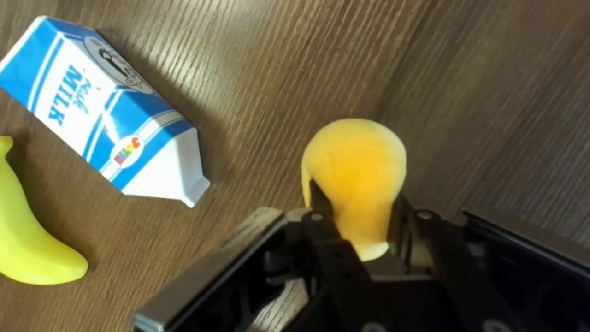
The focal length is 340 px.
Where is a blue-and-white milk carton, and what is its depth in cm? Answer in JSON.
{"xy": [66, 75], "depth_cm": 14.9}
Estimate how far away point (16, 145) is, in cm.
20.3
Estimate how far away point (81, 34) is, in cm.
15.9
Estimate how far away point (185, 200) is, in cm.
16.7
